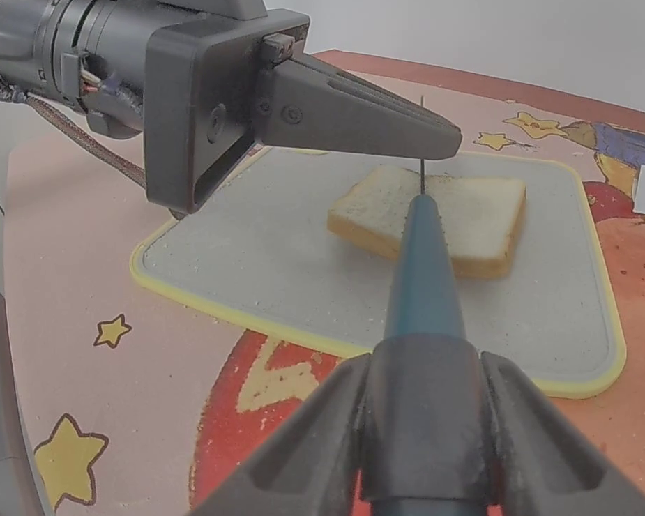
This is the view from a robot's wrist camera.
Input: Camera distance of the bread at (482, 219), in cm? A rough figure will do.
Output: 18 centimeters
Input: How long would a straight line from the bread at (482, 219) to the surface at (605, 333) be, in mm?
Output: 87 millimeters
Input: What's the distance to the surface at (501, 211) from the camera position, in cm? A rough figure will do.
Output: 18 centimeters
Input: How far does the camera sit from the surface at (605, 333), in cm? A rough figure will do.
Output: 13 centimeters
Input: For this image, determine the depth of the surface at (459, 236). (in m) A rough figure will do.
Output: 0.18 meters
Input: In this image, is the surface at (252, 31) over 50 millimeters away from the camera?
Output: yes
